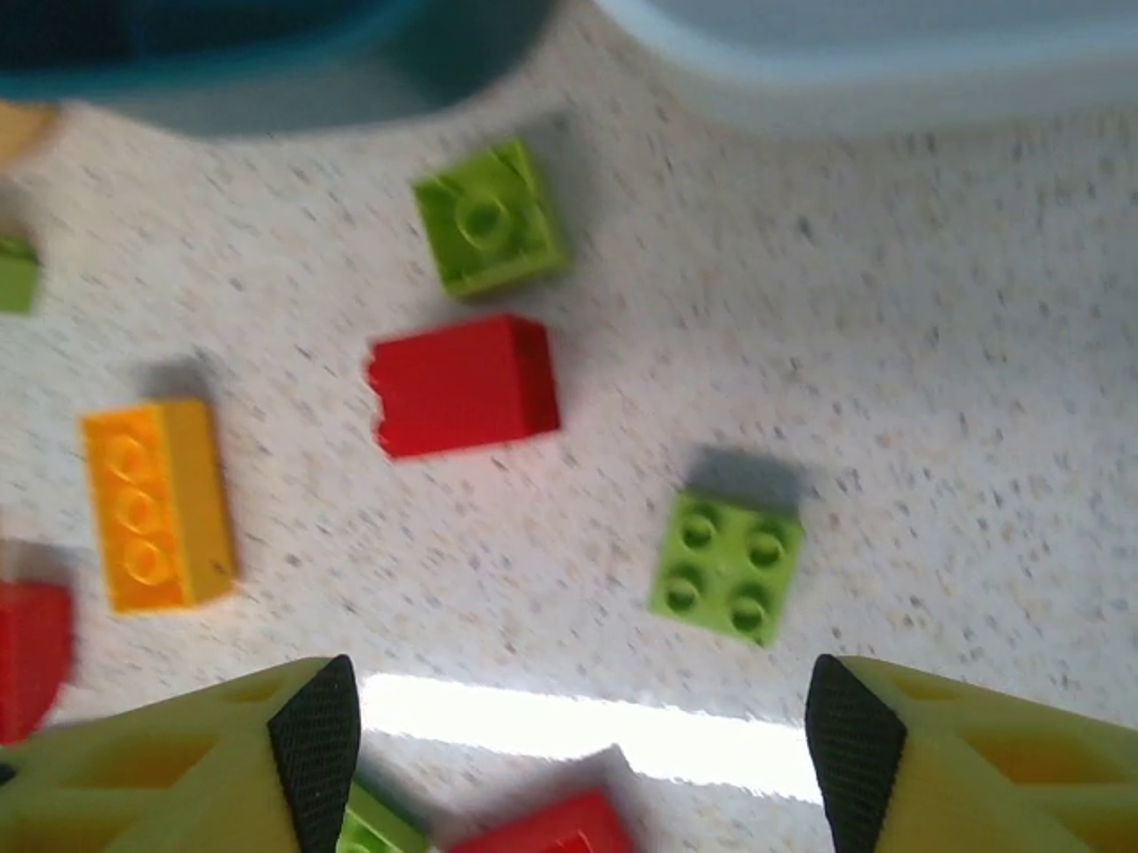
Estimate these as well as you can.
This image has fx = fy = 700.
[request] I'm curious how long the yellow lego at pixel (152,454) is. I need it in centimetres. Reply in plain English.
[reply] The physical length of the yellow lego at pixel (152,454) comes to roughly 6.2 centimetres.
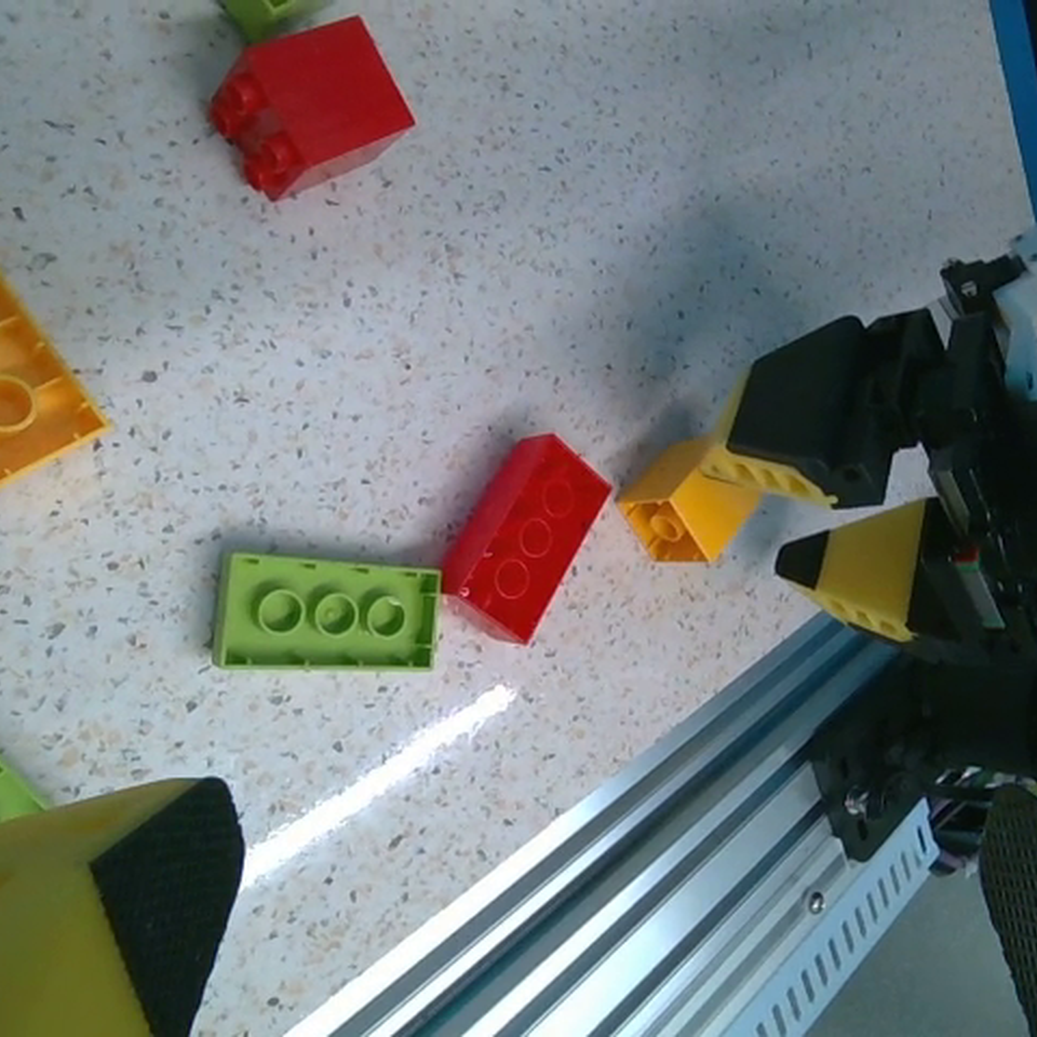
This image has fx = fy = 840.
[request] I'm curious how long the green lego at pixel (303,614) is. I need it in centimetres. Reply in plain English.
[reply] The physical length of the green lego at pixel (303,614) comes to roughly 6.5 centimetres.
